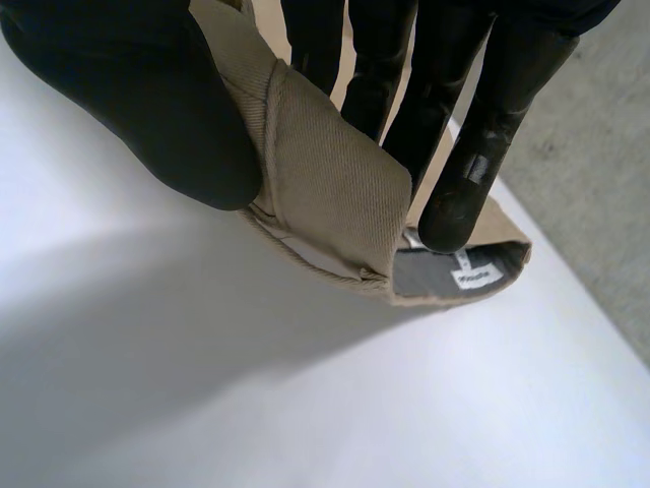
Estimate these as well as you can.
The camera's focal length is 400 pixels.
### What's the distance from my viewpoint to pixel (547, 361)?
16.6 inches.

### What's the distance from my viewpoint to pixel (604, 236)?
21.1 inches.

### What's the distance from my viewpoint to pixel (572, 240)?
22.0 inches.

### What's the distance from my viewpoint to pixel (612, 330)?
21.4 inches.

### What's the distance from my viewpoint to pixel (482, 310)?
15.8 inches.

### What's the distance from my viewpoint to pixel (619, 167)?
20.1 inches.

